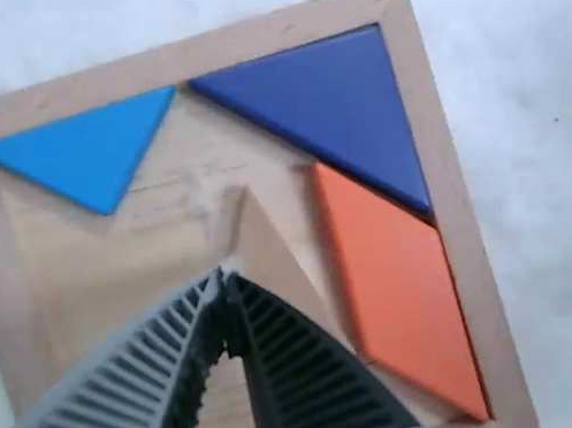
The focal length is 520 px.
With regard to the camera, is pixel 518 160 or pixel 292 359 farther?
pixel 518 160

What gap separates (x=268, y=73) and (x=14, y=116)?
0.201ft

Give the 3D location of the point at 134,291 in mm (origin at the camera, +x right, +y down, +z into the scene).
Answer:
(-38, 19, 128)

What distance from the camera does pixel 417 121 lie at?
0.427 feet

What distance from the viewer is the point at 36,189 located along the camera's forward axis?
0.124 meters

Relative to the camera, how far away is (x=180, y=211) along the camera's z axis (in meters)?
0.129

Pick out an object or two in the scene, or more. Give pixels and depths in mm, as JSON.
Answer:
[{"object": "light blue triangle", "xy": [83, 148], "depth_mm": 119}, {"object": "dark blue triangle", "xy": [329, 104], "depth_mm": 127}, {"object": "orange parallelogram", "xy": [398, 287], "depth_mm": 129}, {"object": "wood-coloured triangle", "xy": [266, 246], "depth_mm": 131}]

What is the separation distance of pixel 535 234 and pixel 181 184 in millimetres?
92

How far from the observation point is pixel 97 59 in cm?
12.7

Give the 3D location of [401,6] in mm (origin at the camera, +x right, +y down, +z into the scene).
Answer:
(28, -51, 129)

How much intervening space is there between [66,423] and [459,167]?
0.103 metres

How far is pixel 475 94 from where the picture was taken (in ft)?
0.451

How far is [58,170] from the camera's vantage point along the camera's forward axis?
11.9cm

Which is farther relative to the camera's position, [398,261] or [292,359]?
[398,261]

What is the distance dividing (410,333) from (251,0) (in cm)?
9.2

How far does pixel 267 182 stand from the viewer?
131 mm

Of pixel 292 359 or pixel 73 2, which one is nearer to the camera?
pixel 292 359

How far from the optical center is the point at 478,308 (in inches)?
5.21
